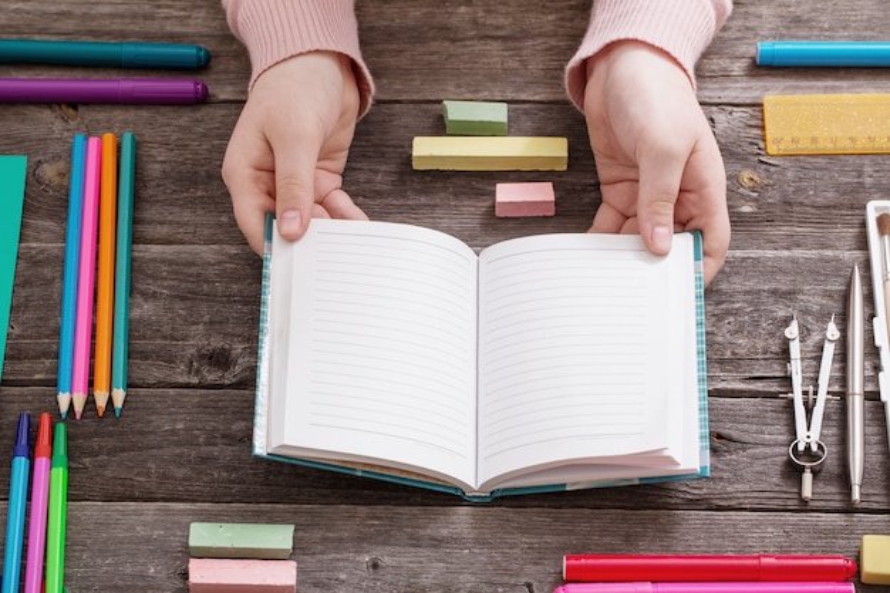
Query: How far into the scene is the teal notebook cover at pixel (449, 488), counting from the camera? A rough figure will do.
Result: 39 inches.
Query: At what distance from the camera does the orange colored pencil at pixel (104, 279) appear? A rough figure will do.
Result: 41 inches.
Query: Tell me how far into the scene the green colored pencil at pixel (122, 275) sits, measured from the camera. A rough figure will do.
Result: 42 inches.
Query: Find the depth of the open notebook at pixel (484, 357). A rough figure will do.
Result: 39 inches.
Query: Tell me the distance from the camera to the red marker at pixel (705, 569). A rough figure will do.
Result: 39 inches.
